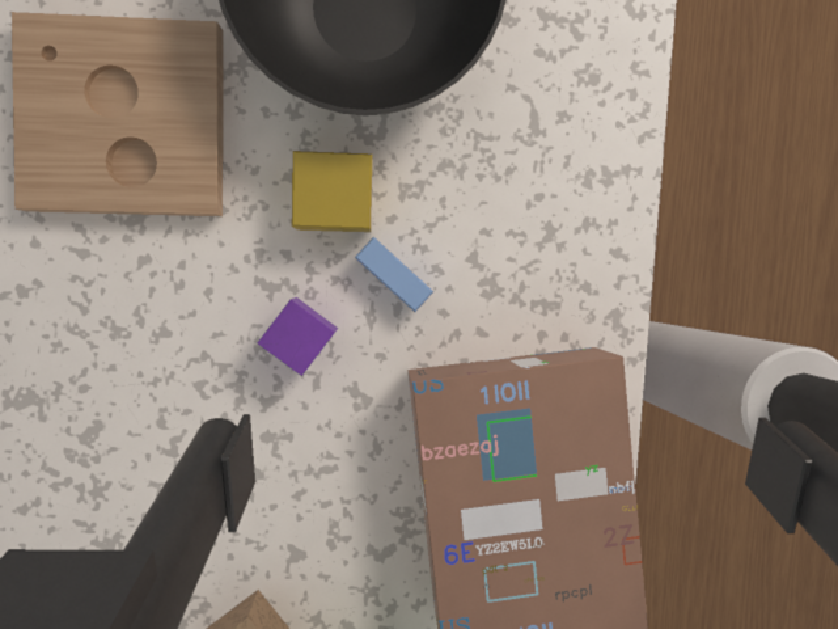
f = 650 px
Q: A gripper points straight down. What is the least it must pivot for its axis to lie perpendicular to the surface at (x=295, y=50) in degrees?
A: Around 43°
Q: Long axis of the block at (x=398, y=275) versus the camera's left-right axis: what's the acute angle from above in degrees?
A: Around 42°
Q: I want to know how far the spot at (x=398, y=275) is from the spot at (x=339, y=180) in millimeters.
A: Around 77mm
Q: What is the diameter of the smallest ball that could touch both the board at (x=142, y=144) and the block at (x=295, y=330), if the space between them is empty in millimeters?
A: Around 78mm
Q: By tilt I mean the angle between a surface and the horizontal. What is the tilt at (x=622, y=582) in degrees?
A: Around 0°
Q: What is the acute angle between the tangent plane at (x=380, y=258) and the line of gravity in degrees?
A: Around 90°
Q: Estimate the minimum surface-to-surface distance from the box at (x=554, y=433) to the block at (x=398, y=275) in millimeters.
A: Around 43mm
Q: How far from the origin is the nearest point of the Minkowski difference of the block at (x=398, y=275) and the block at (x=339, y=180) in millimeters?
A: Around 4mm
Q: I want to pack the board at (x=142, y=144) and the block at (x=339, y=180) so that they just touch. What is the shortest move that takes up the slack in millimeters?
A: Around 54mm
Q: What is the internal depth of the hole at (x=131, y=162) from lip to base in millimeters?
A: Around 11mm
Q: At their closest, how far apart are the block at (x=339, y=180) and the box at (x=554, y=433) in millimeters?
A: Around 105mm
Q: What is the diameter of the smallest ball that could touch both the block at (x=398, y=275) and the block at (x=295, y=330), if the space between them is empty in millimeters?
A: Around 47mm
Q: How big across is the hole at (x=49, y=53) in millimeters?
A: Around 10mm
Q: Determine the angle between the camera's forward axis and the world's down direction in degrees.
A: Around 5°
